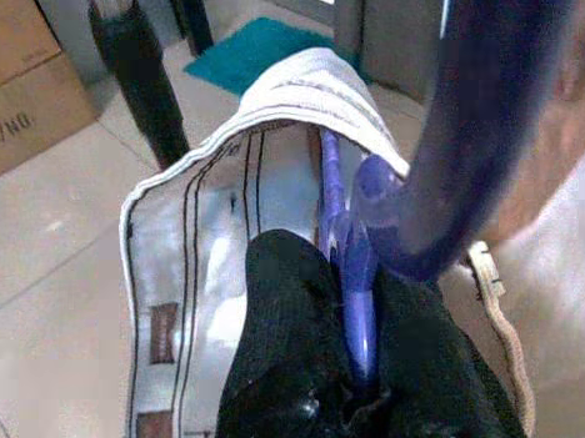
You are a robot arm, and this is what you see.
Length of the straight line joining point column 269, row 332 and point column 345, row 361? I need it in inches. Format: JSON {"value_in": 0.4}
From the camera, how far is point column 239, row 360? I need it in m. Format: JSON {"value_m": 0.066}
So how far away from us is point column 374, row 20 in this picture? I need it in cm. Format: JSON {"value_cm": 109.3}
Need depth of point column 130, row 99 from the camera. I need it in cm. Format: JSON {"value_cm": 26.2}
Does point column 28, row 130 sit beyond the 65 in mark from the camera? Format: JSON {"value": false}
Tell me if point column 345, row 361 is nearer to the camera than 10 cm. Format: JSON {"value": true}
